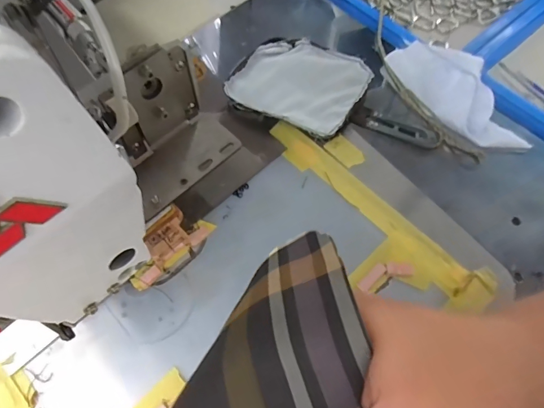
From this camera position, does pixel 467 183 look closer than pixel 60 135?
No

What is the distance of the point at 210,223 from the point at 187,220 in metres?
0.022

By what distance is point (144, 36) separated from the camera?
1.576 ft

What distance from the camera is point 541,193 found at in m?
0.387

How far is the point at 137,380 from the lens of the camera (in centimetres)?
30.8

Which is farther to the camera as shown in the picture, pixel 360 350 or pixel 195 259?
pixel 195 259

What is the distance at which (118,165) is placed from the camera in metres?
0.165

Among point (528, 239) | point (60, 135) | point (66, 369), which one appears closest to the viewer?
point (60, 135)

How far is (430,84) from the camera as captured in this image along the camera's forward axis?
16.71 inches

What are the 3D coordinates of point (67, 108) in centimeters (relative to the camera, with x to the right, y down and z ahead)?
(-7.1, -3.3, 13.4)

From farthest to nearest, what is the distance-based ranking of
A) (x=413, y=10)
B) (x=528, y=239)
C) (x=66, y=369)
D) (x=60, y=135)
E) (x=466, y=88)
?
1. (x=413, y=10)
2. (x=466, y=88)
3. (x=528, y=239)
4. (x=66, y=369)
5. (x=60, y=135)

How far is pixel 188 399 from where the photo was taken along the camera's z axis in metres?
0.176

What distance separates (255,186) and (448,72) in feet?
0.789

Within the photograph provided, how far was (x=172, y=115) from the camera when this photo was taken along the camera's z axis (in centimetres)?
34.9

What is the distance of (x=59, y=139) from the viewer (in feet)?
0.454

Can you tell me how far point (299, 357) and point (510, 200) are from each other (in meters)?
0.320

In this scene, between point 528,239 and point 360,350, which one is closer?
point 360,350

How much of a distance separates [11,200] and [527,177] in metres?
0.429

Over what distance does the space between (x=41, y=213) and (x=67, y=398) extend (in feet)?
0.723

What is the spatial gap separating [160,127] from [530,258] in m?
0.346

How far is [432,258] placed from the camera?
351 mm

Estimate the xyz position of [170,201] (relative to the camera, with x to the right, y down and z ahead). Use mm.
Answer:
(-88, -2, 336)

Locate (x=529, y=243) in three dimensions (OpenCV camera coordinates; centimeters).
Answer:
(23.0, 3.5, 35.9)
